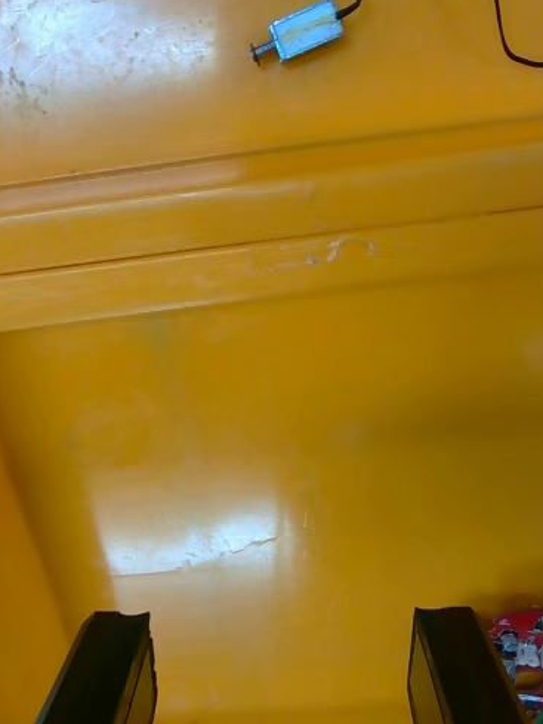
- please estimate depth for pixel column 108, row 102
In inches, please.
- 8 inches
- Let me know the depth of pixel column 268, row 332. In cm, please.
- 22 centimetres
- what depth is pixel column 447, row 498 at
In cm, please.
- 24 centimetres
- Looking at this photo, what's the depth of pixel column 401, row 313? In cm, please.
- 22 centimetres
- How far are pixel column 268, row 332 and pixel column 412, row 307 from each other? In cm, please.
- 5 centimetres
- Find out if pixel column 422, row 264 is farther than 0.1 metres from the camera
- yes
